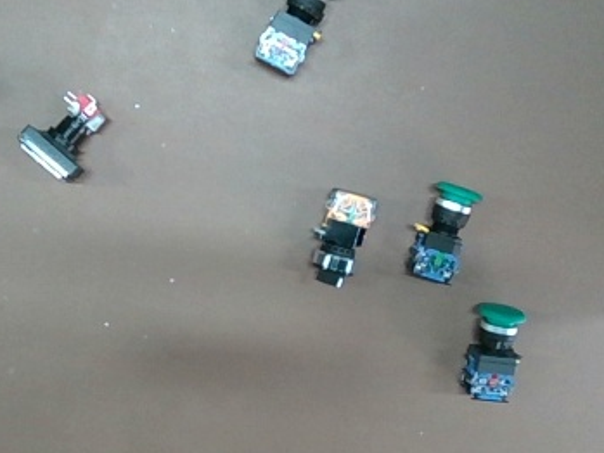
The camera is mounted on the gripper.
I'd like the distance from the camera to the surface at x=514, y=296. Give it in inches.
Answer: About 23.0 in
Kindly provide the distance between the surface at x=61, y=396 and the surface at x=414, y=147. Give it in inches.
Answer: About 14.4 in
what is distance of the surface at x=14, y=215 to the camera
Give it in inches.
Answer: About 21.0 in
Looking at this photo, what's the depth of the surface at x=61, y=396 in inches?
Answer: About 21.9 in
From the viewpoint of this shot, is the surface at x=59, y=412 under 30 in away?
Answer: Yes
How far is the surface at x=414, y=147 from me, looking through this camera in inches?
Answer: About 22.0 in
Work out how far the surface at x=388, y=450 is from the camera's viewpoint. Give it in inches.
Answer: About 23.3 in
